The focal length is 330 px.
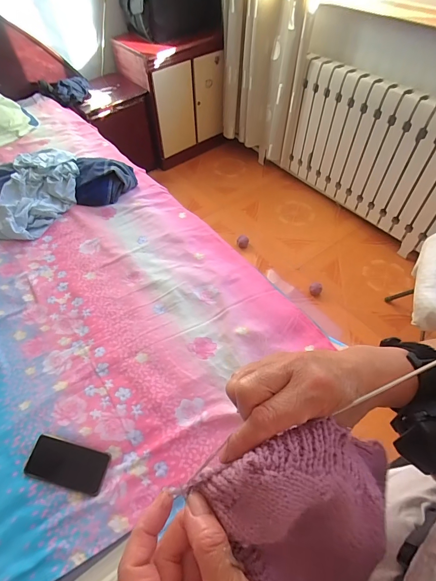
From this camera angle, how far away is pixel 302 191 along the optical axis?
6.383ft

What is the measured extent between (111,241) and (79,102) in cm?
129.8

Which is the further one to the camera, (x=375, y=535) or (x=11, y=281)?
(x=11, y=281)

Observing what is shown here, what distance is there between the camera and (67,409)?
747 millimetres

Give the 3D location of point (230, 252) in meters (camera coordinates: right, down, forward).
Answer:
(0.039, -0.123, 1.055)

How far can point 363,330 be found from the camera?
58.02 inches

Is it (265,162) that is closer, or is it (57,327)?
(57,327)

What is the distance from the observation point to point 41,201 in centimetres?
114.9

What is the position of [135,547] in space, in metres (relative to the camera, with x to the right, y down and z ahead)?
(-0.048, 0.151, 0.199)

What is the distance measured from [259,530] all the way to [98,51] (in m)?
2.679

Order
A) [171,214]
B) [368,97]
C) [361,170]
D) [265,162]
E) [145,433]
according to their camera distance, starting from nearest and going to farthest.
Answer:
[145,433]
[171,214]
[368,97]
[361,170]
[265,162]

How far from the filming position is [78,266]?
1.022 m

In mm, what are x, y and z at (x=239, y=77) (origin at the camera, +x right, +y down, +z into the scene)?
(129, -1317, 2006)

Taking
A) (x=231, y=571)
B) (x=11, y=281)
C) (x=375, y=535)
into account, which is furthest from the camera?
(x=11, y=281)

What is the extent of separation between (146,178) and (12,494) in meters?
1.094

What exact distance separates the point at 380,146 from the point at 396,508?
150.7cm

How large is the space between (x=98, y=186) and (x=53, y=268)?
1.151ft

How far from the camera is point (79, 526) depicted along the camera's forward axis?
0.633 metres

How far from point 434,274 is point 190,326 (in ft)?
2.454

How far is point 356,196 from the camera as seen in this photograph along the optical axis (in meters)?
1.692

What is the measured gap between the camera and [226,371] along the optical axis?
81.0 centimetres

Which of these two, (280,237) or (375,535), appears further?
(280,237)

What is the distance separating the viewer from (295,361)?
9.14 inches
